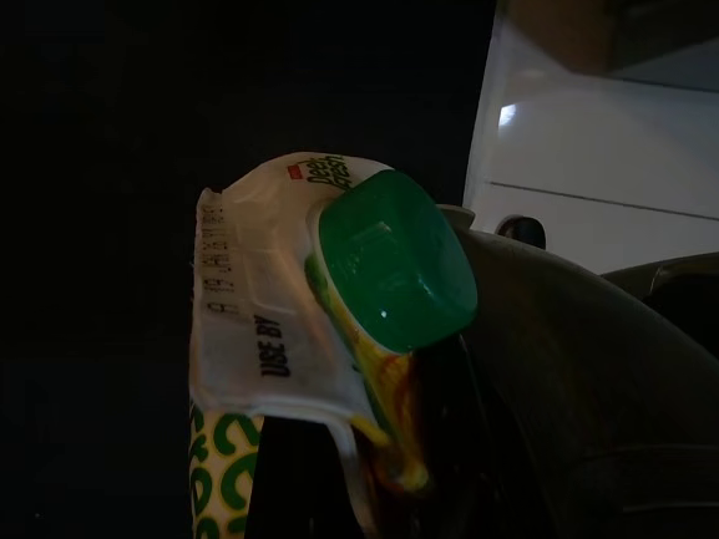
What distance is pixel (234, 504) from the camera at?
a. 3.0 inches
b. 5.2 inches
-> a. 3.0 inches
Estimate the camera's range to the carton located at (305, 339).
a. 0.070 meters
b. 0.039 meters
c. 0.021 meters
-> a. 0.070 meters
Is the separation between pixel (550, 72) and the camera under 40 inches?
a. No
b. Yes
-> b. Yes
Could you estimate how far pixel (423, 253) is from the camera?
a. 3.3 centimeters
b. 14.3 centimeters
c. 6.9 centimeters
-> c. 6.9 centimeters
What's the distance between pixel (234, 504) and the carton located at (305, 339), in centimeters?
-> 2.9 centimeters
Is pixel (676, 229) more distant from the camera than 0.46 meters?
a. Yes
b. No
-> a. Yes
